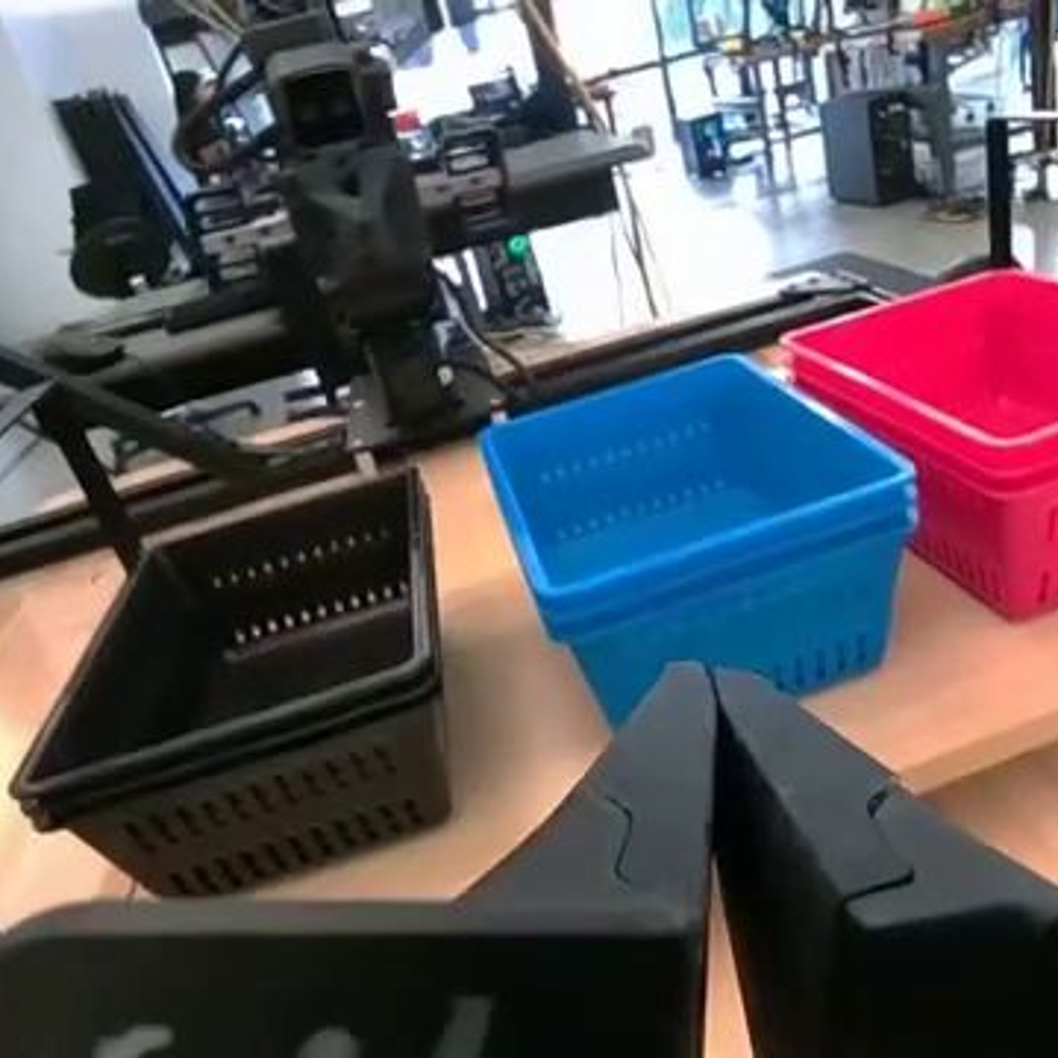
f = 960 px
Of the corner blue basket seen at 706,509 and the black basket seen at 236,759, which is a longer way from the camera? The corner blue basket
Would you mind estimating how wide the black basket seen at 236,759 is? Approximately 11.6 centimetres
